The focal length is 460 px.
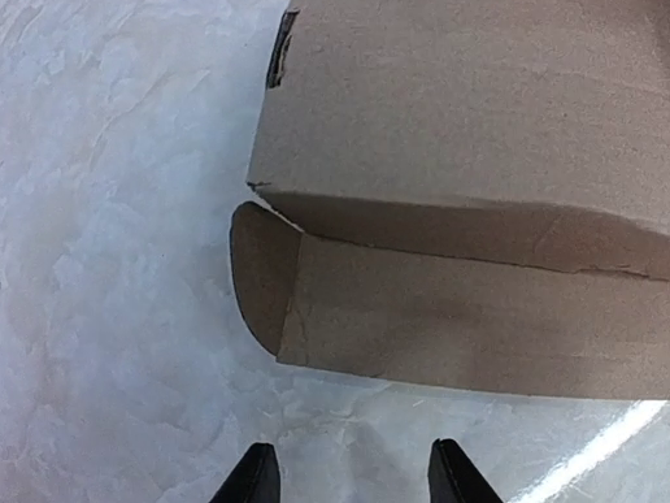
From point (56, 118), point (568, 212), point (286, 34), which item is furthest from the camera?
point (56, 118)

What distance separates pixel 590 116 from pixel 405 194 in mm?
56

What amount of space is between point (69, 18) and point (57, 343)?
0.200 metres

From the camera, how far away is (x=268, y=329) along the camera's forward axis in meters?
0.155

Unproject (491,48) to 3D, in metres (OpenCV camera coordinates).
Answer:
(0.044, -0.057, 0.117)

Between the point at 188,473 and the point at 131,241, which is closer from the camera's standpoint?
the point at 188,473

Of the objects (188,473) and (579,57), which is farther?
(188,473)

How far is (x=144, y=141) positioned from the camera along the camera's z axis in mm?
198

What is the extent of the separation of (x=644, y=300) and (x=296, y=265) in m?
0.131

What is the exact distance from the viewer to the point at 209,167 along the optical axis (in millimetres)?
188

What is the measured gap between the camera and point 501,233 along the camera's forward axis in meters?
0.125

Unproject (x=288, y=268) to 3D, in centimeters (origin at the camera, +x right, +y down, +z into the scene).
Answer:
(-1.6, 0.6, 16.2)

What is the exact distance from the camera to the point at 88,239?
195 mm

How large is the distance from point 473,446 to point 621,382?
59mm

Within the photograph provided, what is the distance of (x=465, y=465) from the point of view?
0.080 metres

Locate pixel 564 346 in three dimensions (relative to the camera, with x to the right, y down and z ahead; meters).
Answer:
(0.080, 0.034, 0.146)

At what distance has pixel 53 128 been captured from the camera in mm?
214

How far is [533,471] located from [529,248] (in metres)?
0.081

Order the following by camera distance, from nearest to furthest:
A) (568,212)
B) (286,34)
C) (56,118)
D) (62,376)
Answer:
(568,212) < (286,34) < (62,376) < (56,118)

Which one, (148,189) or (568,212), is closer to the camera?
(568,212)

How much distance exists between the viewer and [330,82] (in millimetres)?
124

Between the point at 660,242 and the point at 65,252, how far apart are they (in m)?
0.240

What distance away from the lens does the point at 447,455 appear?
0.084m
